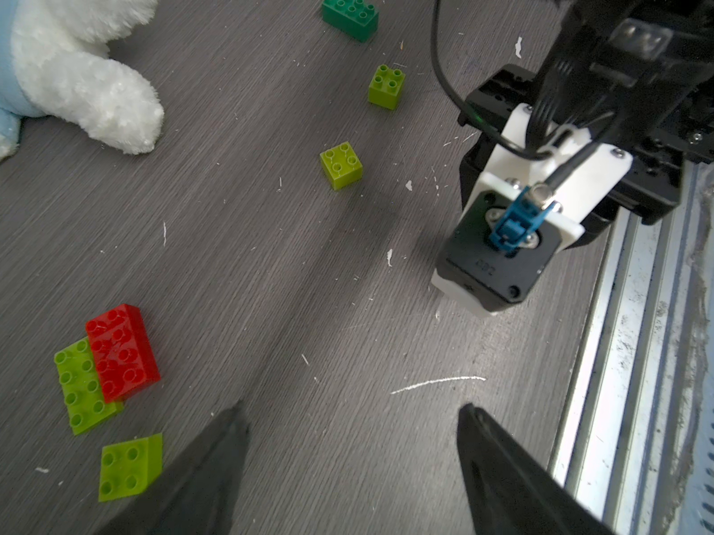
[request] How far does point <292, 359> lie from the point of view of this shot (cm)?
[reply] 24.9 cm
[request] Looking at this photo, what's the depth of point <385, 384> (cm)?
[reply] 24.7 cm
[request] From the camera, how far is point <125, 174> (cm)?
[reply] 29.1 cm
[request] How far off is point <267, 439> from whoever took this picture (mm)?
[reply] 232 mm
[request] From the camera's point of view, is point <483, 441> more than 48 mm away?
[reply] Yes
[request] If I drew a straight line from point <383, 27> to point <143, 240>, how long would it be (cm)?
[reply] 35.9 cm
